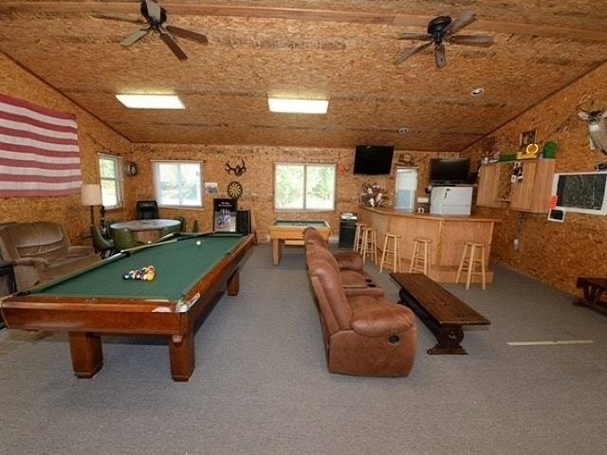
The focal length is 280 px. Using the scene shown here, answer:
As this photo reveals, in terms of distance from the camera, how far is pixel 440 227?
512cm

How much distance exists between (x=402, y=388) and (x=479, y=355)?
1.06 m

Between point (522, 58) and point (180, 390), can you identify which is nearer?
point (180, 390)

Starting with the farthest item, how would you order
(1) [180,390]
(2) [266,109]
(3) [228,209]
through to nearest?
(3) [228,209], (2) [266,109], (1) [180,390]

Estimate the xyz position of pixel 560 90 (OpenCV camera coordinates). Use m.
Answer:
(4.47, -2.39, 4.95)

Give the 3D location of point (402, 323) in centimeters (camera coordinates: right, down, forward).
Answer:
(81, 79, 232)

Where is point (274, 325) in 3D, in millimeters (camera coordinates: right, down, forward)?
(-344, 1166, 3377)

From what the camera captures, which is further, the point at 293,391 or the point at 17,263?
the point at 17,263

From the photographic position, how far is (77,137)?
219 inches

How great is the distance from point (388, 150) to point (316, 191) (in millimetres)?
2229

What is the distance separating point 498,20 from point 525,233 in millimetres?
3973

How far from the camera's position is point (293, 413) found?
208 cm

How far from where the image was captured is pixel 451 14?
11.3ft

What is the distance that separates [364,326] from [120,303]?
5.82 ft

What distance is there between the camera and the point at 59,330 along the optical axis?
6.06ft

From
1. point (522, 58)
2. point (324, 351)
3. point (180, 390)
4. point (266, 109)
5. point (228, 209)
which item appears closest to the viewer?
point (180, 390)

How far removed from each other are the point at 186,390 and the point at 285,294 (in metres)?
2.16

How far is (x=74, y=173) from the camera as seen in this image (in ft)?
17.9

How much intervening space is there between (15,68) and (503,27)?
6.96 metres

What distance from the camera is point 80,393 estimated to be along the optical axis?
222cm

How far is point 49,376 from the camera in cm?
241

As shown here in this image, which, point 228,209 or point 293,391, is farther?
point 228,209

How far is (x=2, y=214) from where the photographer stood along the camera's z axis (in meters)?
4.11
